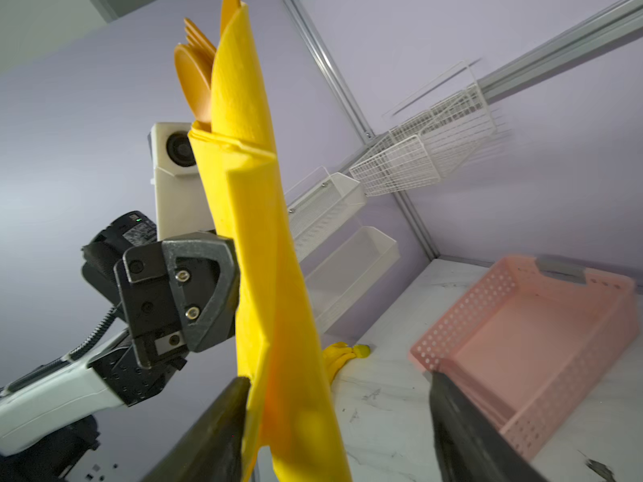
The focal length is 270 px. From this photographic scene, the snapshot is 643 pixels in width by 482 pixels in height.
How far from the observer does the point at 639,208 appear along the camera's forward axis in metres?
0.371

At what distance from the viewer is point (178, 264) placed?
16.4cm

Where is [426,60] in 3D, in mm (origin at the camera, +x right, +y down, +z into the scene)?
(203, -326, 504)

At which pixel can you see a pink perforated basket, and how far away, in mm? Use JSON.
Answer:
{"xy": [540, 333], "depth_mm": 463}

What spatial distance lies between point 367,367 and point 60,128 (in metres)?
0.851

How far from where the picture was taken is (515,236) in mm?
584

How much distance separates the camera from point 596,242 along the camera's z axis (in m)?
0.449

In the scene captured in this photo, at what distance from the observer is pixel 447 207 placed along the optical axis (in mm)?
718

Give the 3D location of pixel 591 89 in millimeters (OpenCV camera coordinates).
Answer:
(361, -189, 336)

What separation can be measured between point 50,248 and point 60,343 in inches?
7.70

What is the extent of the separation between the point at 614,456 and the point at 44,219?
1.014 metres

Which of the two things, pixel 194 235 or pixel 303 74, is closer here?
pixel 194 235

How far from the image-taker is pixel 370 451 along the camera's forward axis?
1.660 ft

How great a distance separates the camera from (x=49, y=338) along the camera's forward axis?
618 mm

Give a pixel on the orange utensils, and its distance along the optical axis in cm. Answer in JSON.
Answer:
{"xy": [195, 79], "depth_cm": 12.5}

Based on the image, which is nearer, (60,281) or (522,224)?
(522,224)

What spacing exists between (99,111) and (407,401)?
87.1 cm

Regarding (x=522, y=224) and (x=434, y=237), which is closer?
(x=522, y=224)

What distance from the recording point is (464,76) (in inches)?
18.12
